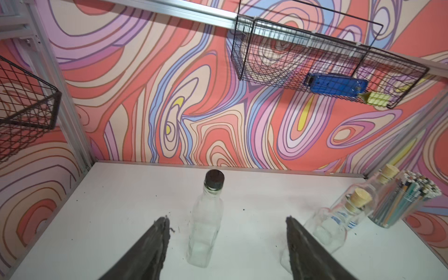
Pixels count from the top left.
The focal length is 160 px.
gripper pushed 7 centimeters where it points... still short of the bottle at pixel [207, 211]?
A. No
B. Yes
B
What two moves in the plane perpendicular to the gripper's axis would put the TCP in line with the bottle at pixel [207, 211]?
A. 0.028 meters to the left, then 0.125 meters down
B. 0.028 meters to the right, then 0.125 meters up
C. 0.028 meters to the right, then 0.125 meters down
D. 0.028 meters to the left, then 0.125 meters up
A
